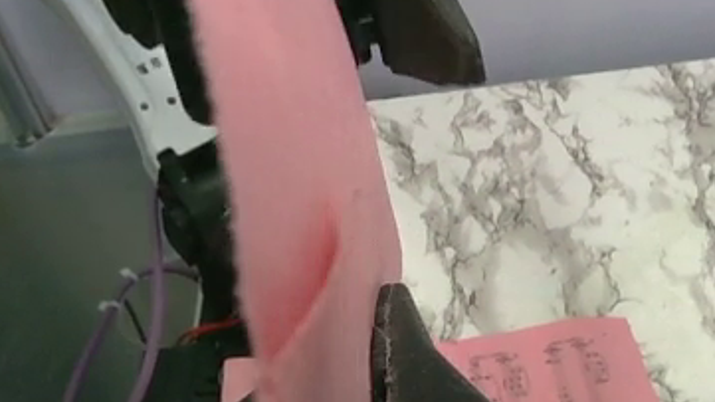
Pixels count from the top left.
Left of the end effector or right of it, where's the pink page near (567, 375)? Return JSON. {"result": "right"}
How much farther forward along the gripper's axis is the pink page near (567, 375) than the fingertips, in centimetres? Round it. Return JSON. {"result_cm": 17}
